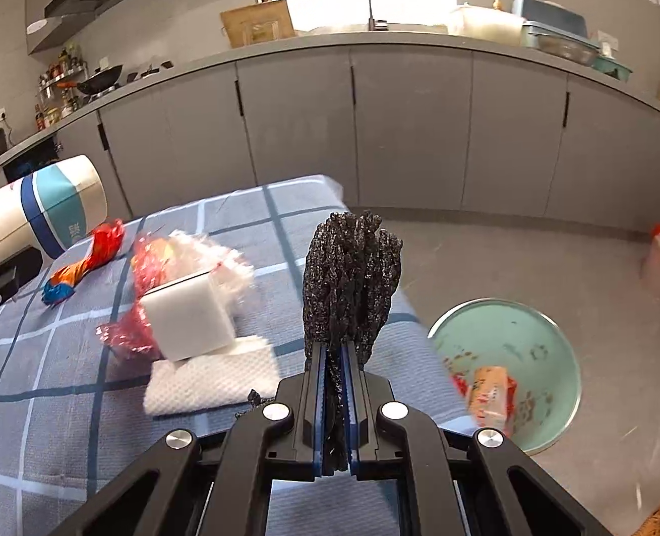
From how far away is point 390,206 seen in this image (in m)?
1.250

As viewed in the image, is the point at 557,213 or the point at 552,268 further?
the point at 557,213

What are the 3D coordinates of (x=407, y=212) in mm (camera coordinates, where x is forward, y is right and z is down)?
(1253, 321, -231)

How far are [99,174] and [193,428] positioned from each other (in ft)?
5.732

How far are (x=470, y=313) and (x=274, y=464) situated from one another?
15.10 inches

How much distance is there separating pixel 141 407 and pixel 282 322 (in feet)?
0.466

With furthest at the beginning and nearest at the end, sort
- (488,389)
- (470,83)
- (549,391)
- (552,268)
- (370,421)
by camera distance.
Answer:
1. (552,268)
2. (470,83)
3. (488,389)
4. (549,391)
5. (370,421)

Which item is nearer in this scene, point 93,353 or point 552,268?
point 93,353

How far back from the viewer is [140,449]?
0.543 ft

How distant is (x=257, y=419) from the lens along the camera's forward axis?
0.234 feet

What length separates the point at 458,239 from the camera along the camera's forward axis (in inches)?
46.06

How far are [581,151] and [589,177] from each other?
13.4 centimetres

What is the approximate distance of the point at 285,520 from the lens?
0.437ft

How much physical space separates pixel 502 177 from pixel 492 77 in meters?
0.403

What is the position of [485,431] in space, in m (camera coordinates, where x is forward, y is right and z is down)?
(0.063, 0.039, 0.040)

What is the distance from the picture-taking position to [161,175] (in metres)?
1.299

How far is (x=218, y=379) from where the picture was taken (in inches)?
7.82

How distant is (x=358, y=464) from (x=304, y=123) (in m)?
1.179

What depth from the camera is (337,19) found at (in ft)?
3.926

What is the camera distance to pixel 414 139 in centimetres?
105.0

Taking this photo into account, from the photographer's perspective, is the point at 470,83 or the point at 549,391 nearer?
the point at 549,391

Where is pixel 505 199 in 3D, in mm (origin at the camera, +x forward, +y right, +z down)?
(1123, 725, -287)

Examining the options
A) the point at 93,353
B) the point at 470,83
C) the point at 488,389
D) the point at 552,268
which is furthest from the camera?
the point at 552,268
